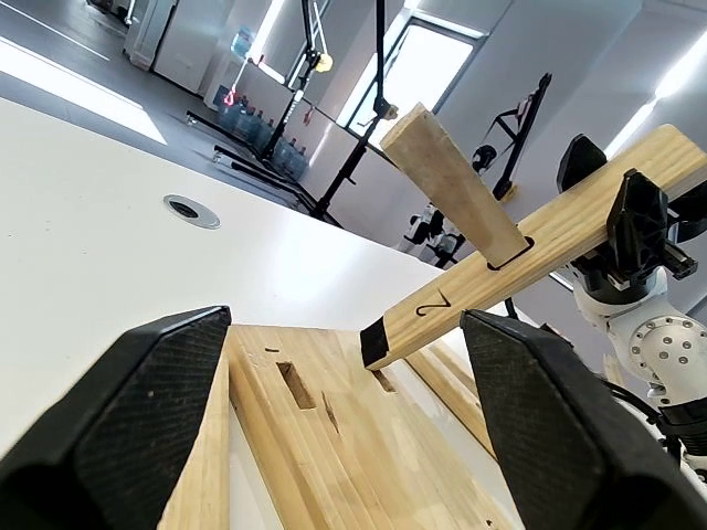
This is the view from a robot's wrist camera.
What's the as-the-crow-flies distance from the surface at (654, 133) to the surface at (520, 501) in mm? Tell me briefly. Best guess: 220 mm.
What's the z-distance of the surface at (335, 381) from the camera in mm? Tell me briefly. The surface at (335, 381) sits about 230 mm away.
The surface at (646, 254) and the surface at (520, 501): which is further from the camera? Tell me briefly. Probably the surface at (646, 254).
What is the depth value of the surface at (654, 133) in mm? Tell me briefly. 185 mm.
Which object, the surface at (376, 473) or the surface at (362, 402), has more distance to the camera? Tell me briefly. The surface at (362, 402), I'd say.
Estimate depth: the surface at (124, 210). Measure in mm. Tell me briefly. 296 mm, roughly.
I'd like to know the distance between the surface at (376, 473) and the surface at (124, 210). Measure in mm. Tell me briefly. Roughly 295 mm in a straight line.
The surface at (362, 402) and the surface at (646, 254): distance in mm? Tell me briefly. Around 192 mm, point to point.
